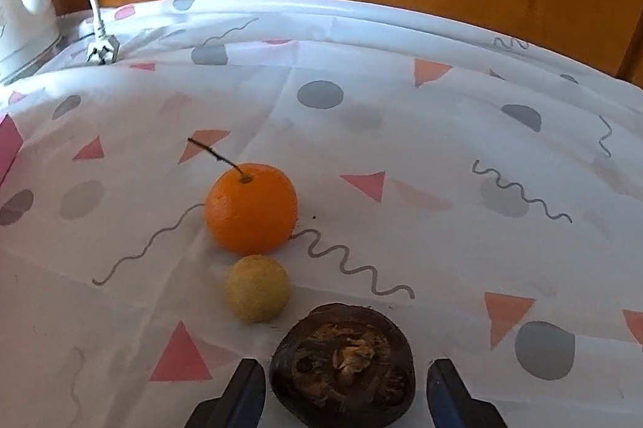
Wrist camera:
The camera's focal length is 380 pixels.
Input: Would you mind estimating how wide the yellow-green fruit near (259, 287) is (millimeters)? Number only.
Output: 25
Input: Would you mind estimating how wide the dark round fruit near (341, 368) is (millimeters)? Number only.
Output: 45
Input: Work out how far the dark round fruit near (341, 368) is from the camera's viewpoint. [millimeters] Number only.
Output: 113
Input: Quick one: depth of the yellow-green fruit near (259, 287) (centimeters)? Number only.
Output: 13.5
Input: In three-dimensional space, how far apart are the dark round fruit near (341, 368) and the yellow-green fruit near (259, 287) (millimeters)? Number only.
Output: 44
